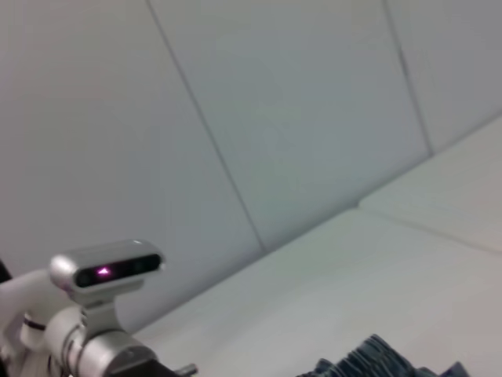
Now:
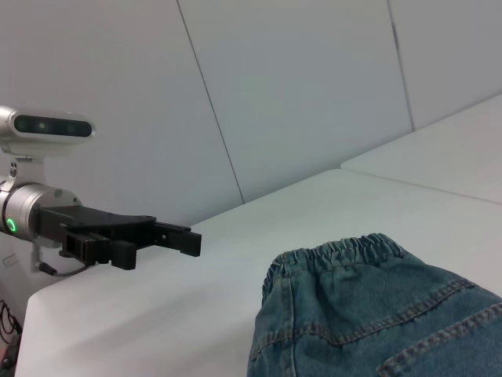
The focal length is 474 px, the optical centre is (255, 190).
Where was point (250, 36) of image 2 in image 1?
[254, 80]
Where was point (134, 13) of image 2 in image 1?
[135, 79]
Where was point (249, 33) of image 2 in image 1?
[252, 78]
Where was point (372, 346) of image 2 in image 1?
out of view
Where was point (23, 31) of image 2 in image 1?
[29, 114]
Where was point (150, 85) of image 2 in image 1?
[160, 145]
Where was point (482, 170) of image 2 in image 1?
out of view
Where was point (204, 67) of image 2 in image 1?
[211, 118]
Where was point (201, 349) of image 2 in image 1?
out of view
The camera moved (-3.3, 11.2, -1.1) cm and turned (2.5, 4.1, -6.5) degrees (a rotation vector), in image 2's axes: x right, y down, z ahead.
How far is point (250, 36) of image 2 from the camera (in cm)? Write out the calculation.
In image 1: (254, 80)
Lens distortion: small
Without the rotation = (254, 80) rotated by (-2.5, -4.1, 6.5) degrees = (231, 100)
Parallax in y = 100 - 36 = 64 px
Pixels from centre = 100 - 190 = -90 px
Depth = (focal length * move down - pixels from centre * move ahead) / parallax = (474 * 11.2 - (-90) * (-1.1)) / 64 = (5308.8 - 99) / 64 = 5209.8 / 64 = 81.4 cm
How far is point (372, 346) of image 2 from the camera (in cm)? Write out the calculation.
In image 1: out of view, so can't triangulate
Depth: about 37.4 cm
